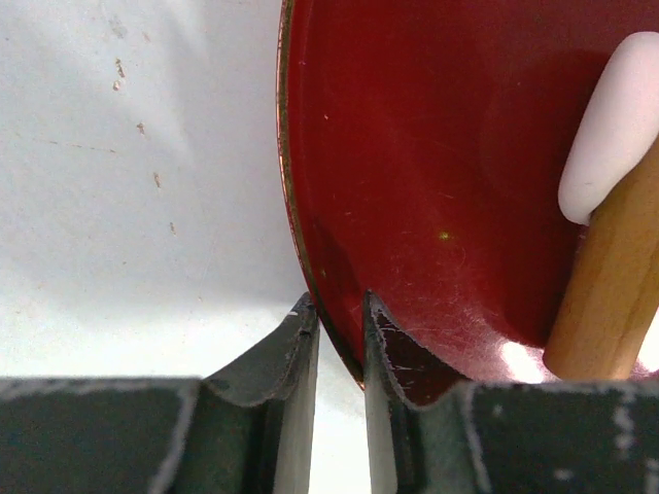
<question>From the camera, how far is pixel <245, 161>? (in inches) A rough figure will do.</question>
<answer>5 in</answer>
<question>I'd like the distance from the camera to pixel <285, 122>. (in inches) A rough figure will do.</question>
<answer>5 in</answer>
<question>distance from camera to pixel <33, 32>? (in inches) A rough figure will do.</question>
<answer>5 in</answer>
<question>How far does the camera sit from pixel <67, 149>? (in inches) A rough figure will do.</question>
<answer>5 in</answer>
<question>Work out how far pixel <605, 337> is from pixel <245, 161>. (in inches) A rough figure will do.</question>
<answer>6 in</answer>
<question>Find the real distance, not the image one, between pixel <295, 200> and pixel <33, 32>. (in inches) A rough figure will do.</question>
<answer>3 in</answer>
